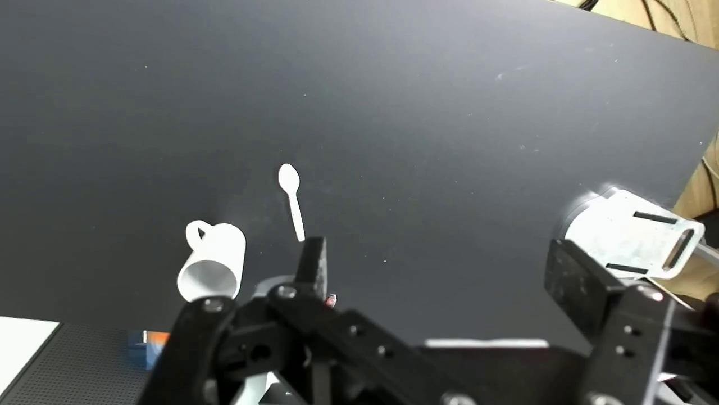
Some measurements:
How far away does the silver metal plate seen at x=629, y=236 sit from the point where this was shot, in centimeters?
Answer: The silver metal plate seen at x=629, y=236 appears at a camera distance of 76.5cm.
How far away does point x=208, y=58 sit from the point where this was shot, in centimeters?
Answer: Point x=208, y=58 appears at a camera distance of 58.5cm.
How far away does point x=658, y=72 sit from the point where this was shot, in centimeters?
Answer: Point x=658, y=72 appears at a camera distance of 67.7cm.
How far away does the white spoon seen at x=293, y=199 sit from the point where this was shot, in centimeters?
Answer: The white spoon seen at x=293, y=199 appears at a camera distance of 68.0cm.
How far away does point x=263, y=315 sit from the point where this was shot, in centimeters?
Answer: Point x=263, y=315 appears at a camera distance of 11.3cm.
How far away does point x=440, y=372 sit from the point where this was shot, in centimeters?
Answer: Point x=440, y=372 appears at a camera distance of 7.6cm.
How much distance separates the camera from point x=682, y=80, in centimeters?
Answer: Point x=682, y=80 has a depth from the camera of 68.7cm.
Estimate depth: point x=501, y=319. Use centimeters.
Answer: The photo places point x=501, y=319 at a depth of 84.9cm.
